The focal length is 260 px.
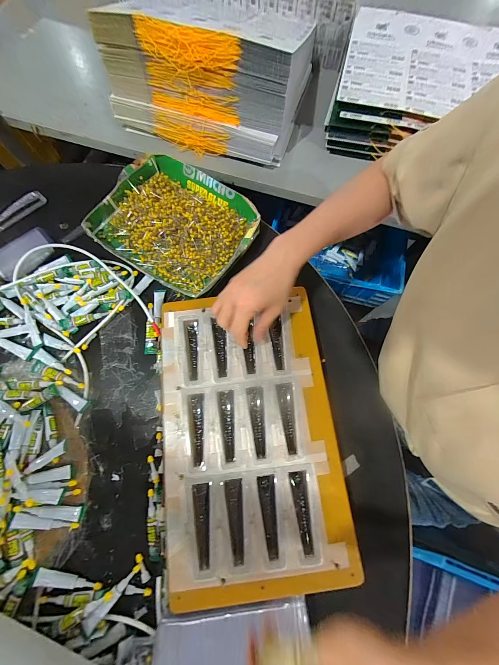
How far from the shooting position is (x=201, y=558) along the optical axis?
311mm

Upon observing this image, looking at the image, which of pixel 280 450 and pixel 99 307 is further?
pixel 99 307

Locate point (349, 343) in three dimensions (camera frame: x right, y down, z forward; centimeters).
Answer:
(16.7, 1.8, 44.0)

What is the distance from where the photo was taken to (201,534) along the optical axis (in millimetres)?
318

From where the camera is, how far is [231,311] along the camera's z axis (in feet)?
1.061

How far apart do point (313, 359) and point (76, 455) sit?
1.214 feet

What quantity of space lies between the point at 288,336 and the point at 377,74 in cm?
52.9

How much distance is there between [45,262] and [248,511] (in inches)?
20.48

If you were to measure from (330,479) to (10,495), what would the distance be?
426mm

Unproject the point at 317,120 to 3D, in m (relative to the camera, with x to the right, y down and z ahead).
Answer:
(0.173, -0.537, 0.668)

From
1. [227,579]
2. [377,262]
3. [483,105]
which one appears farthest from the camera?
[377,262]

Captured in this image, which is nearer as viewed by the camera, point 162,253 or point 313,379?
point 313,379

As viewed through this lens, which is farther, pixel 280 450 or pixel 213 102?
pixel 213 102

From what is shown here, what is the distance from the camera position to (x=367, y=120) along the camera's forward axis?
47.9 centimetres

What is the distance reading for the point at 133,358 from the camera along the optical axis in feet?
1.387

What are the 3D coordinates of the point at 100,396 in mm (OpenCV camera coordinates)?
(-230, 98, 406)

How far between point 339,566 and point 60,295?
1.851 feet

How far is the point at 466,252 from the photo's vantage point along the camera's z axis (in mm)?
205

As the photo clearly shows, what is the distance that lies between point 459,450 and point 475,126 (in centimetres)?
24.8

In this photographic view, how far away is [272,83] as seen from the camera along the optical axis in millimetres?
433

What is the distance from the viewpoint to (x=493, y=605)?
23.4cm

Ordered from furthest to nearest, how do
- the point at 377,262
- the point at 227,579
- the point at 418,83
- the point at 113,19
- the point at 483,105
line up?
the point at 377,262 > the point at 418,83 > the point at 113,19 > the point at 227,579 > the point at 483,105

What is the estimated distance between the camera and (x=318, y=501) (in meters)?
0.329
